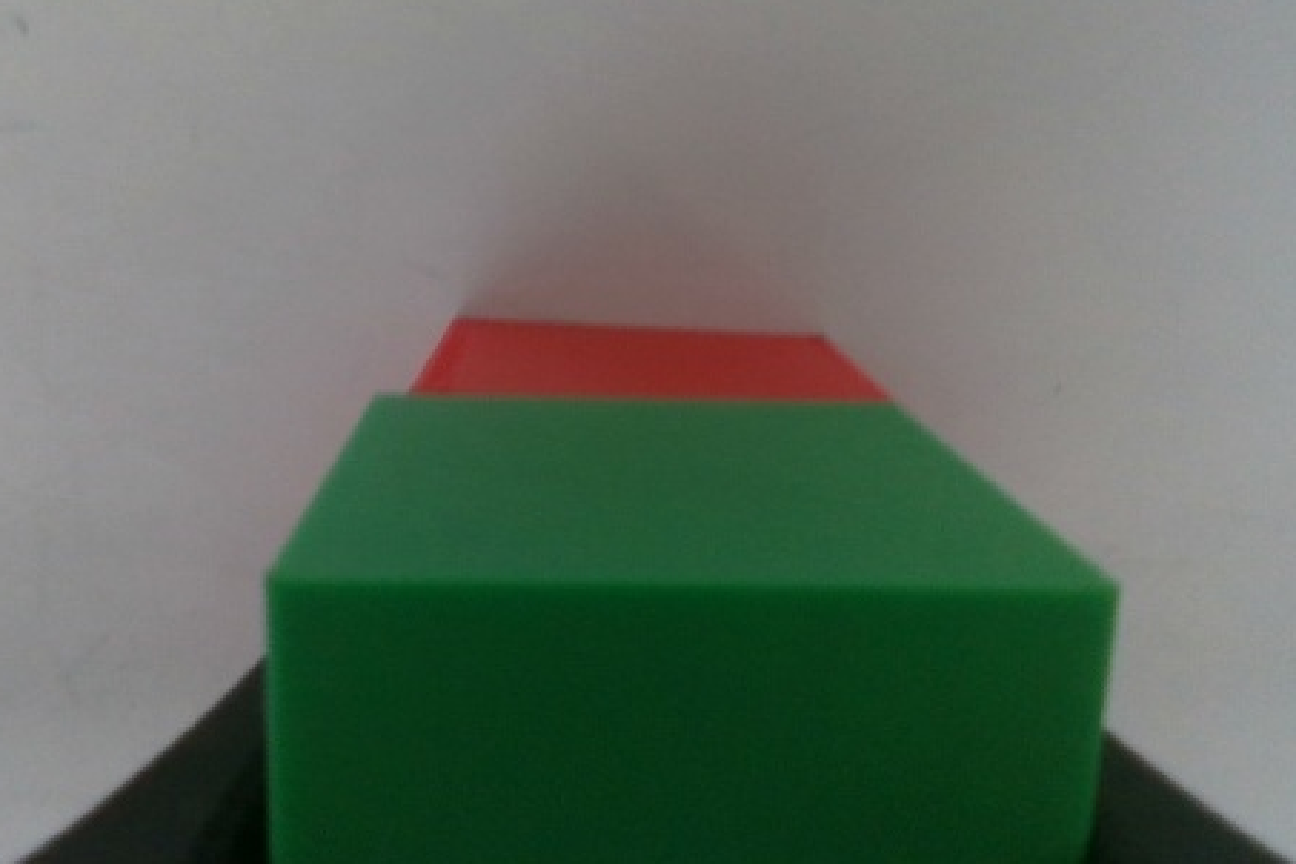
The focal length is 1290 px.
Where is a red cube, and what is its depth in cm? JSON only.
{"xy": [650, 361], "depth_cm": 15.9}
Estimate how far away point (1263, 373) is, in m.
0.169
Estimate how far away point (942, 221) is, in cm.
16.5
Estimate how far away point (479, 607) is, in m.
0.077
